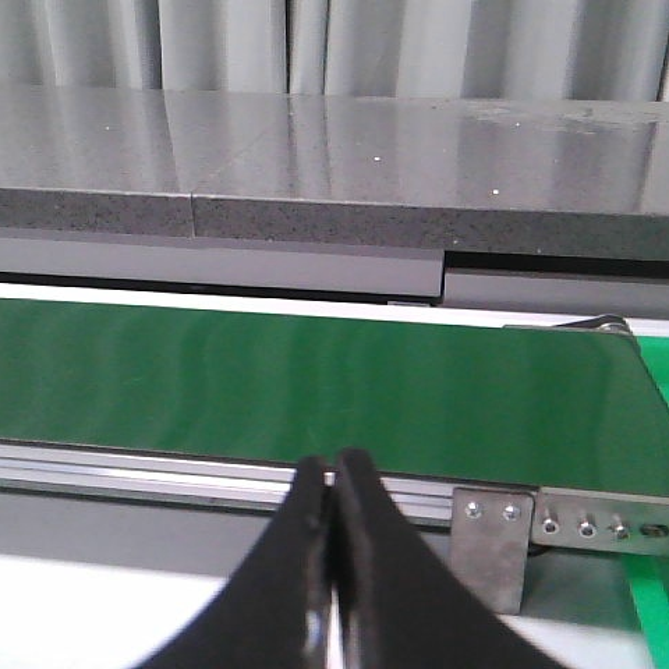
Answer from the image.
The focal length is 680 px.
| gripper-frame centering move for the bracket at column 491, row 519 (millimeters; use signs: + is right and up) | [67, -116] |
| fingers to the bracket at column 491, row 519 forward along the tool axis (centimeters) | 15.2 |
